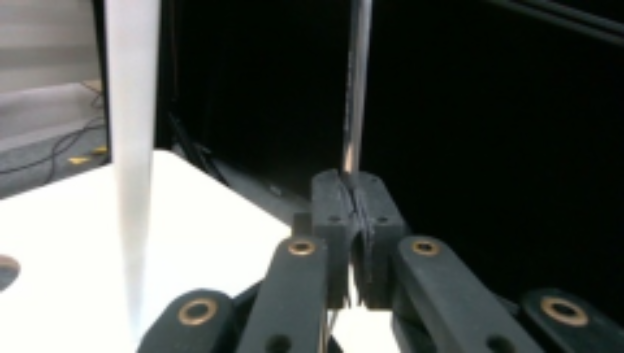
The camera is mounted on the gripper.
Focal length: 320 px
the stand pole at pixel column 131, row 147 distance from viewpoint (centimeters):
15
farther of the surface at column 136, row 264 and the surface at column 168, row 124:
surface at column 168, row 124
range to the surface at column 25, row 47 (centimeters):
114
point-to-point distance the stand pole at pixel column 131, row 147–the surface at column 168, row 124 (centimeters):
125
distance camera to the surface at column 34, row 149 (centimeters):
132
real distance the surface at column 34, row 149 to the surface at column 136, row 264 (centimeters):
154
